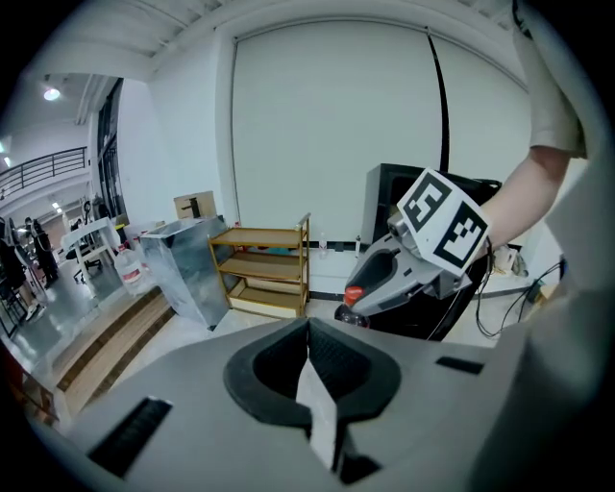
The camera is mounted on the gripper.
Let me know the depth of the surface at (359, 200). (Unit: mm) roughly 1075 mm
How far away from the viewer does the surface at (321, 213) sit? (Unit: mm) roughly 1168 mm
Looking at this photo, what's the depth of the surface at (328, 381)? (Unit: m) roughly 0.076 m
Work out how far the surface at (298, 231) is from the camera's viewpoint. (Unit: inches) roughly 28.9 in
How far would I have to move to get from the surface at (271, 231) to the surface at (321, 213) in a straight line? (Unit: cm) roughly 42.5 cm
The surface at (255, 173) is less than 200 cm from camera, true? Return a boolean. true
